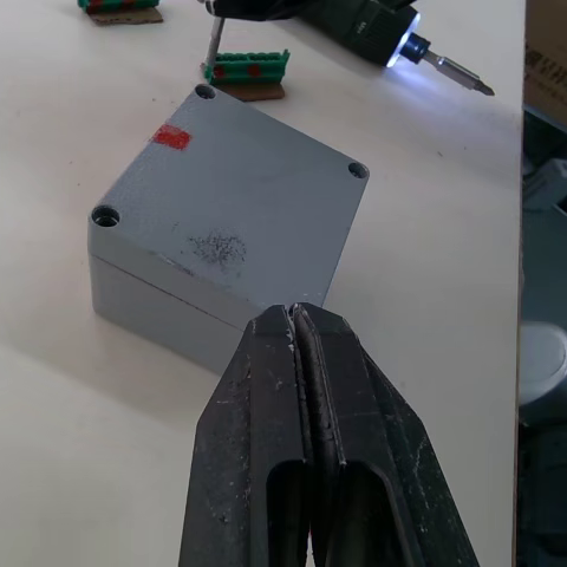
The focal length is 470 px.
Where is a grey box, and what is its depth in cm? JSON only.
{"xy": [225, 225], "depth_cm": 14.4}
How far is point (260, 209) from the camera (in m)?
0.151
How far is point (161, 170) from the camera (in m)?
0.147
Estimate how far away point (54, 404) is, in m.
0.156
